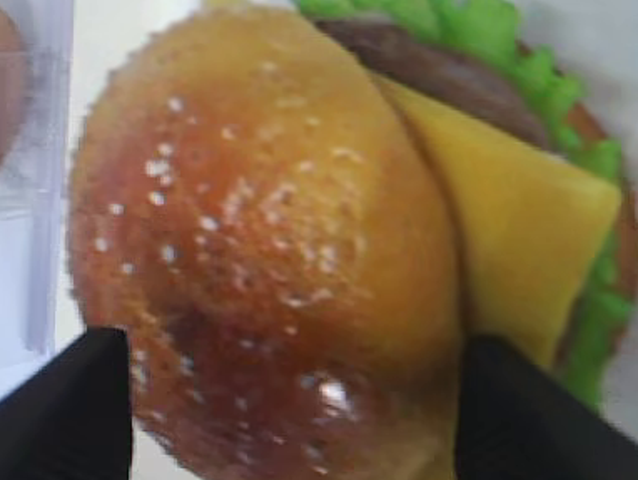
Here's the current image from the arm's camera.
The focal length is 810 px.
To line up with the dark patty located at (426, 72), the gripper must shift right.
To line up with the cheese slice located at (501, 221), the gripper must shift right.
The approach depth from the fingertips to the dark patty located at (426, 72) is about 0.025 meters.
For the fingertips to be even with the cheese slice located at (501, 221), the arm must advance 0.005 meters.
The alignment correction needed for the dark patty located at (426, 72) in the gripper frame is 0.020 meters to the right and 0.040 meters up.
